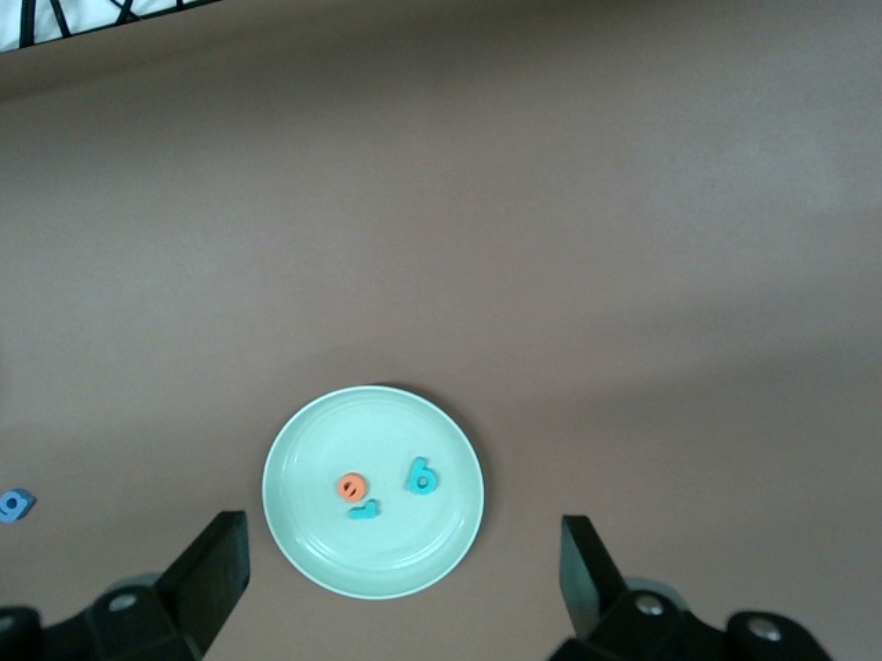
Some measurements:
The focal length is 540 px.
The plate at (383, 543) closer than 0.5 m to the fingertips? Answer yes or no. yes
